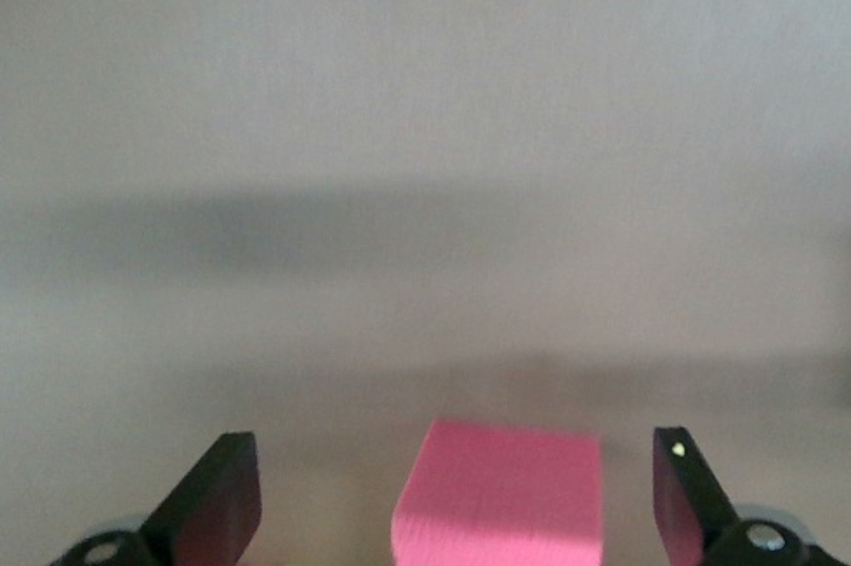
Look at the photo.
Would the hand remain short of the red-pink block following a 4 cm forward move along its axis? (yes/no)
no
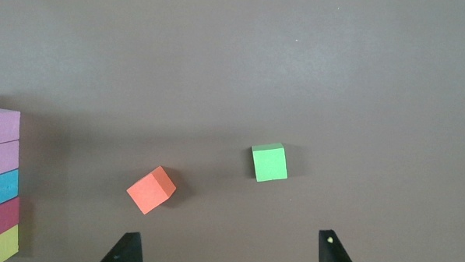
Would the hand remain short of the green cube following a 28 cm forward move along its axis? (yes/no)
yes
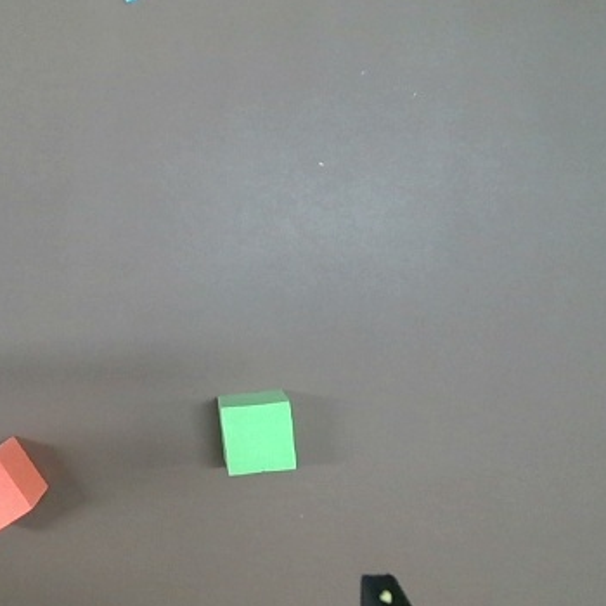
Would the hand remain short of the green cube following a 20 cm forward move along its axis? (yes/no)
yes
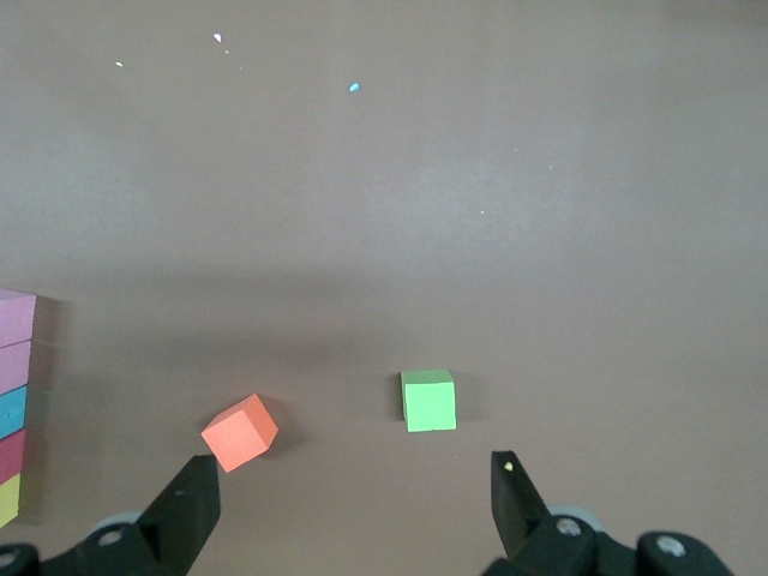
Would the hand remain short of the green cube following a 19 cm forward move along its axis? (yes/no)
yes
